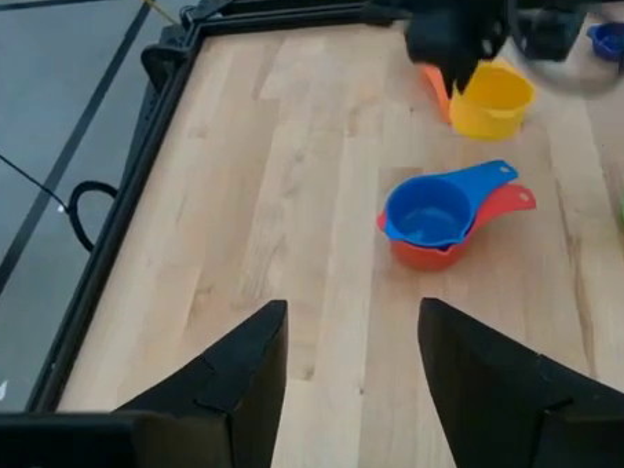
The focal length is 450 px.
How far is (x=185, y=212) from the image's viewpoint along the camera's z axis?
0.55 m

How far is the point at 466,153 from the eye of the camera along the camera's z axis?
1.677 feet

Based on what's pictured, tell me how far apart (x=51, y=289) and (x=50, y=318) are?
12.6 centimetres

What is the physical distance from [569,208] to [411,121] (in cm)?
20.9

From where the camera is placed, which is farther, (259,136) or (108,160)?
(108,160)

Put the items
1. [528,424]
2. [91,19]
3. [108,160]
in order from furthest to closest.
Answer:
[91,19] > [108,160] > [528,424]

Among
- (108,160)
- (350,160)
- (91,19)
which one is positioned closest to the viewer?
(350,160)

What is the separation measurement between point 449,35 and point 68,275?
5.716ft

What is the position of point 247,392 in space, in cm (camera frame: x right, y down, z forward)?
(-0.9, 2.3, 6.3)

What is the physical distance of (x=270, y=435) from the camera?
8.0 cm

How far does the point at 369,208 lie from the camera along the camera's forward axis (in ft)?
1.63

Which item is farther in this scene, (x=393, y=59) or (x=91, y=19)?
(x=91, y=19)

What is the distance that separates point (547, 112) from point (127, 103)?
2106mm

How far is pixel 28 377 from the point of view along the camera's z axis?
150.1cm

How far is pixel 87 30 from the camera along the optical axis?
103.11 inches

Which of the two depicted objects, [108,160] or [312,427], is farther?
[108,160]

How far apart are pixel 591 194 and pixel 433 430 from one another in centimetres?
29.0

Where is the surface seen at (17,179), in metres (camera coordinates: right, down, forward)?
(-1.362, -0.251, 2.067)

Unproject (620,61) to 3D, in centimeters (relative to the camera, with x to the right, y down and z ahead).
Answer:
(37.8, -21.2, 53.8)

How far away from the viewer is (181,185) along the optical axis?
1.879ft

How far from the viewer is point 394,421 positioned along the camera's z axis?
374 mm

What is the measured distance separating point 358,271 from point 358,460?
17.6 centimetres

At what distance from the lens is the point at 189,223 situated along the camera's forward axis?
53.6 centimetres
